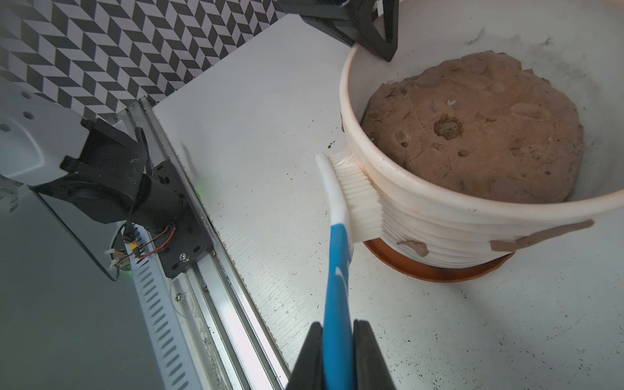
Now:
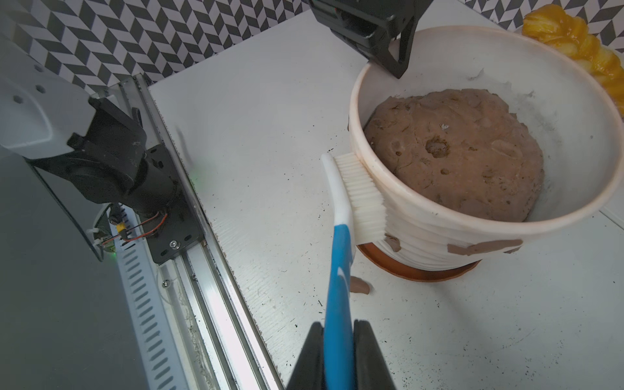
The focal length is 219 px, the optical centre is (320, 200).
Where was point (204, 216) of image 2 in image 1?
[212, 226]
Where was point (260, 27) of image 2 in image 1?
[253, 32]
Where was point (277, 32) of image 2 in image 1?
[269, 34]
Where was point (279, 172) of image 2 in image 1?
[281, 172]
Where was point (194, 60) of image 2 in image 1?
[193, 76]
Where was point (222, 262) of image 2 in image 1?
[232, 271]
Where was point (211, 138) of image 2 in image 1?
[213, 148]
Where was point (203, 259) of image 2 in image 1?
[213, 269]
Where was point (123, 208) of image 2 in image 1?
[136, 226]
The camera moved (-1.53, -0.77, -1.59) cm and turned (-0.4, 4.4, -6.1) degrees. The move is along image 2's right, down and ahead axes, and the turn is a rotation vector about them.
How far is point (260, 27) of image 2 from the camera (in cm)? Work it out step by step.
Same point in image 1: (253, 32)
Lens distortion: small, but non-square pixels can throw off triangulation
Depth by eye ≈ 51.3 cm
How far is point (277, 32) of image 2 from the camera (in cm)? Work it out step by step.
Same point in image 1: (269, 34)
Lens distortion: small, but non-square pixels can throw off triangulation
Depth by eye ≈ 49.2 cm
